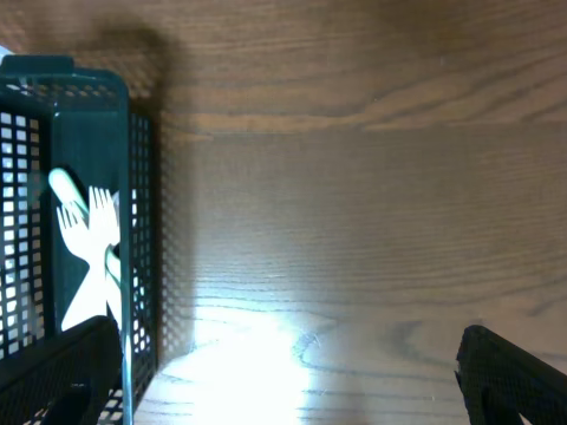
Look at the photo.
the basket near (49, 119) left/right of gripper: left
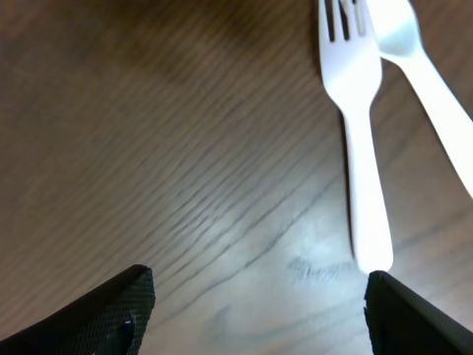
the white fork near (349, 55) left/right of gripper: right
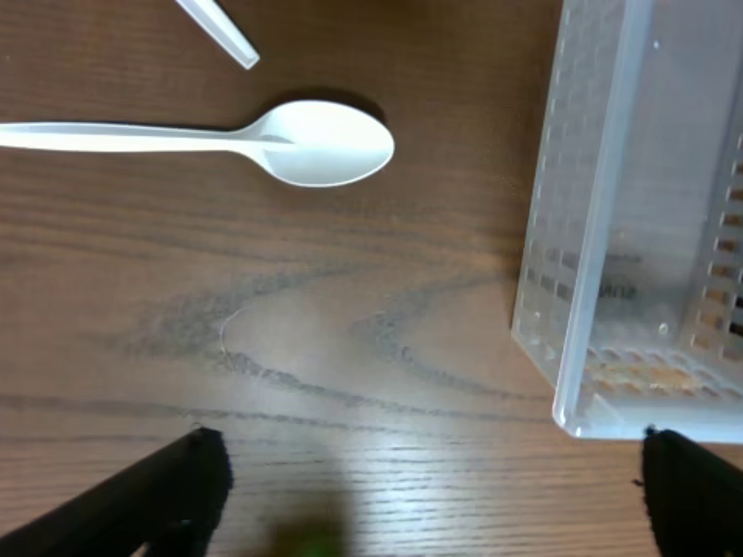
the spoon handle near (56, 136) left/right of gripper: left
